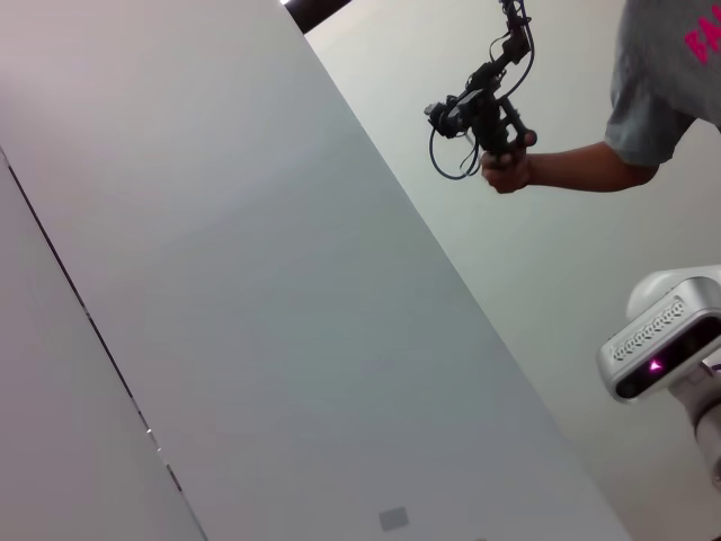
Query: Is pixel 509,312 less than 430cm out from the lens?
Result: yep
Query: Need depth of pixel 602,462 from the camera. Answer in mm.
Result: About 2181mm.
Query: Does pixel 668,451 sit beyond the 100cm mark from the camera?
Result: yep
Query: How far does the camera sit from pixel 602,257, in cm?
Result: The depth is 222.8cm.
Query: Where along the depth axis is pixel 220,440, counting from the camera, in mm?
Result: Roughly 845mm from the viewpoint.
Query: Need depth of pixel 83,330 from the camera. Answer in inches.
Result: I'd estimate 34.8in.
